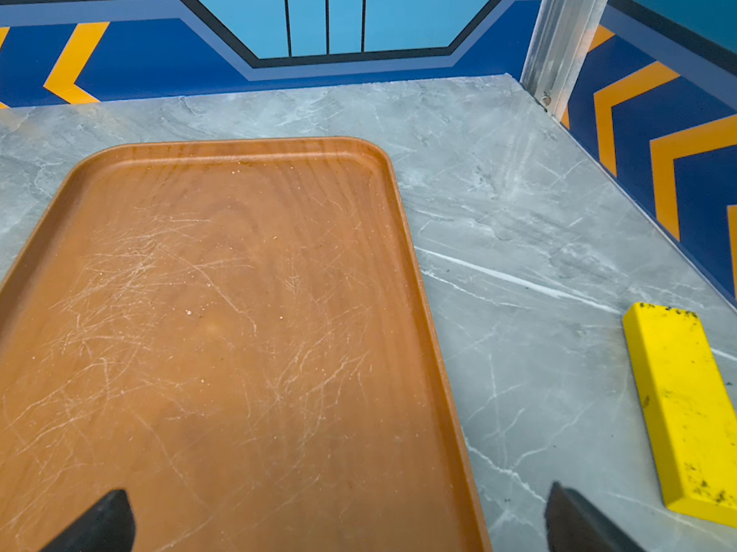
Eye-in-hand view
Can you tell how far the point at column 419, row 522 is from the camera?
(A) 10.9 cm
(B) 16.0 cm
(C) 23.6 cm
(B)
Estimate how far from the lens the point at column 325, row 419 is.
(A) 5.3 cm
(B) 18.4 cm
(C) 9.9 cm
(B)
So how far away from us is the point at column 279, row 52 in this picture?
(A) 19.5 cm
(B) 40.1 cm
(B)
The point at column 202, row 148 vs the point at column 466, row 340: how much deeper into the scene is the first?
(A) 4.0 cm
(B) 8.1 cm
(C) 16.6 cm
(D) 34.0 cm
(B)
What's the z-distance of the point at column 0, row 189 from the camera?
(A) 11.7 cm
(B) 18.0 cm
(C) 27.8 cm
(C)
Camera-to-point at column 436, row 157 range?
(A) 253.5 cm
(B) 33.0 cm
(C) 65.1 cm
(D) 128.5 cm
(B)
How far apart are the point at column 466, row 340 and the point at column 419, row 522 in real space, point to point?
(A) 14.3 cm
(B) 23.5 cm
(C) 8.7 cm
(C)
